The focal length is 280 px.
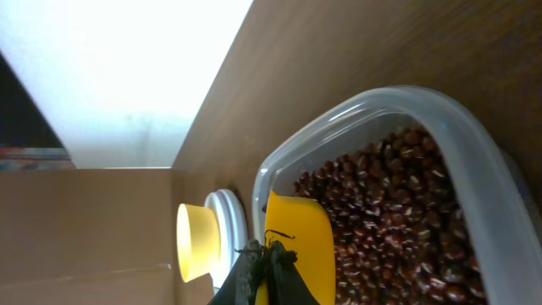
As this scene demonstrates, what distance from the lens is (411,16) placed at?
17.9 centimetres

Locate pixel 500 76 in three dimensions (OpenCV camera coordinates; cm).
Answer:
(11.2, -3.7, 13.5)

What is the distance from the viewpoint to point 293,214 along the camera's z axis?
0.124 metres

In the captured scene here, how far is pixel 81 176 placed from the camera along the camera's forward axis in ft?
3.575

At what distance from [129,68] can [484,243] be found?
61.2cm

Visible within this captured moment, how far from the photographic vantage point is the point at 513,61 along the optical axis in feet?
0.430

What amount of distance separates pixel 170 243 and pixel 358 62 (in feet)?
3.738

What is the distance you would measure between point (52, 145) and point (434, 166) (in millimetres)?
1352

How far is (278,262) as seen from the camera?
74mm

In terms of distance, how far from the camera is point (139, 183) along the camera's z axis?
1.170 m

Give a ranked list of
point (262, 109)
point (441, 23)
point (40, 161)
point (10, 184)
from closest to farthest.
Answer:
point (441, 23) → point (262, 109) → point (10, 184) → point (40, 161)

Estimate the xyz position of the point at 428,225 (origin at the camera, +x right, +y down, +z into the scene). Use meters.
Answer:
(0.069, 0.032, 0.120)

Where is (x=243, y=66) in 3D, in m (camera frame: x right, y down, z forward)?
(-0.045, -0.141, 0.452)

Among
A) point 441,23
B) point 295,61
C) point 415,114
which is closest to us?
point 415,114

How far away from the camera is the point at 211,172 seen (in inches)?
24.39

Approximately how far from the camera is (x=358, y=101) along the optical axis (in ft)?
0.385

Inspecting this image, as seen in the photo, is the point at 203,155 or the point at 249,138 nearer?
the point at 249,138

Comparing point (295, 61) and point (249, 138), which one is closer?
point (295, 61)

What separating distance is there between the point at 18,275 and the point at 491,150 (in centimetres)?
132.5

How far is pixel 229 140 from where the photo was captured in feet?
1.676

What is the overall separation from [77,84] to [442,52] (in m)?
0.660

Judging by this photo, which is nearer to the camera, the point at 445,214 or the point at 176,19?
the point at 445,214

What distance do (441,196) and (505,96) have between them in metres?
0.064
